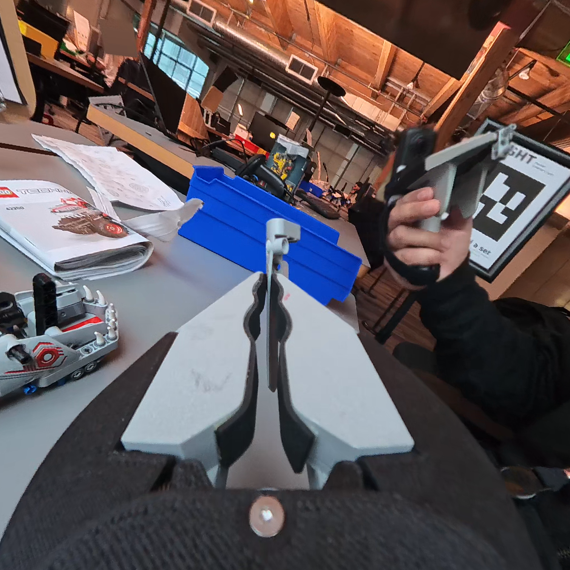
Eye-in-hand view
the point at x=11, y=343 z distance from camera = 5.2 inches
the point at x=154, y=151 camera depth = 27.6 inches
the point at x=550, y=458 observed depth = 11.4 inches
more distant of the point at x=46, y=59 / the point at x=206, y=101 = the point at x=206, y=101
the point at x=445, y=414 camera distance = 2.8 inches
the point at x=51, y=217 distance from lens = 10.7 inches
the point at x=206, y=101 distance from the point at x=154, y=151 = 122.5 inches
